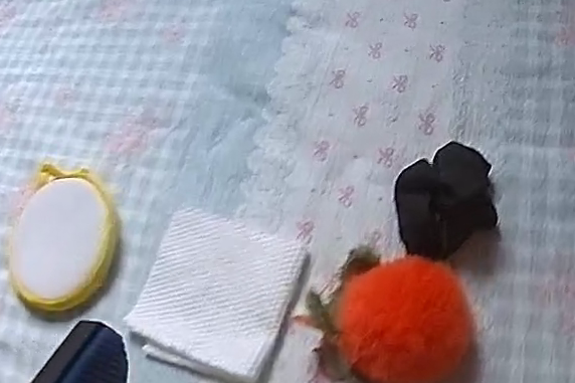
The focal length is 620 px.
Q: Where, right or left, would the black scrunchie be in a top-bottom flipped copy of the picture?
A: right
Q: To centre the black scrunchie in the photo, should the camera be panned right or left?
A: right
